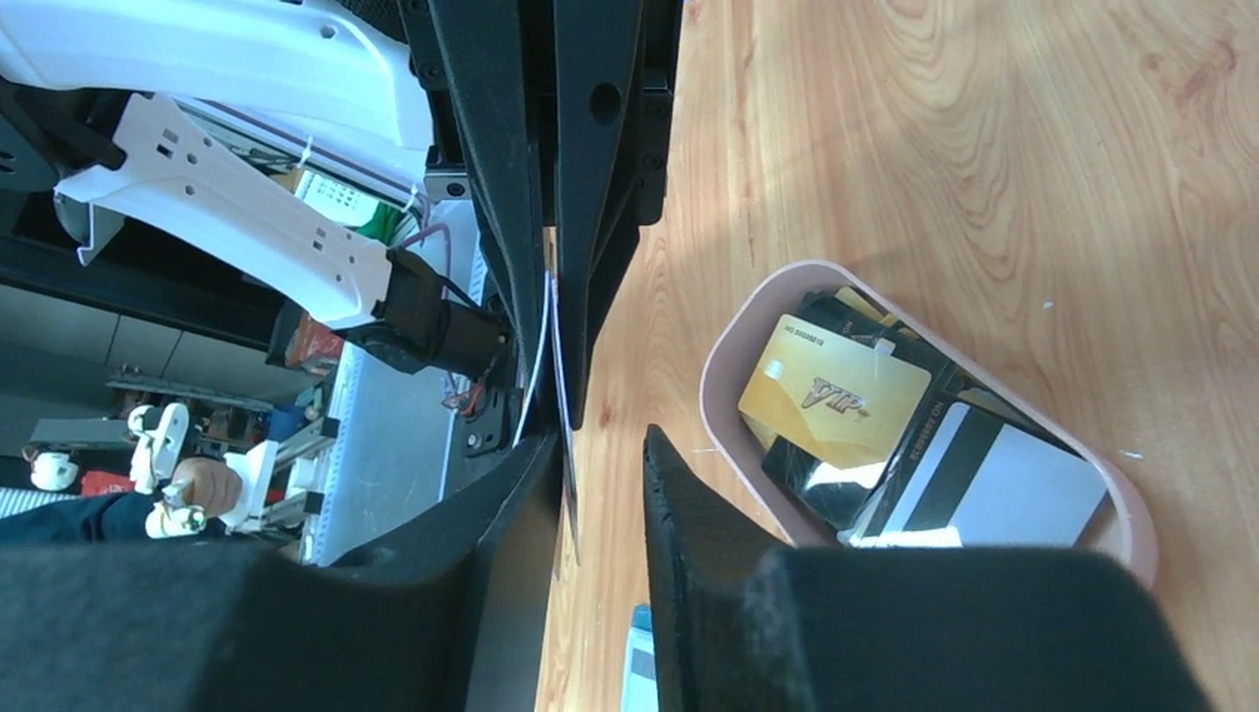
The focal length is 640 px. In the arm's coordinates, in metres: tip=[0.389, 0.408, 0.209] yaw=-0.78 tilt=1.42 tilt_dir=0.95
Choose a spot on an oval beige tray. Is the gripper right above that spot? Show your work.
Oval beige tray: pixel (1130, 519)
Spot straight below the gripper: (932, 544)
Offset right in the image ≈ 0.074 m
Offset up in the image ≈ -0.011 m, ignoring height (the point only appears above the landing spot because of the viewpoint)
Image right, in the arm's axes = (cos(yaw), sin(yaw)) = (cos(-0.78), sin(-0.78)) = (0.711, -0.703)
Image up, in the arm's axes = (-sin(yaw), cos(yaw)) = (0.703, 0.711)
Move = offset right × image right + offset up × image up = 0.074 × (0.711, -0.703) + (-0.011) × (0.703, 0.711) = (0.045, -0.060) m
Target = tip + move = (0.389, 0.408) + (0.045, -0.060) = (0.434, 0.348) m
Distance to move = √(0.045² + (-0.060)²) = 0.075 m
Lined up (within 0.02 m)? 0.075 ≥ 0.02, so no
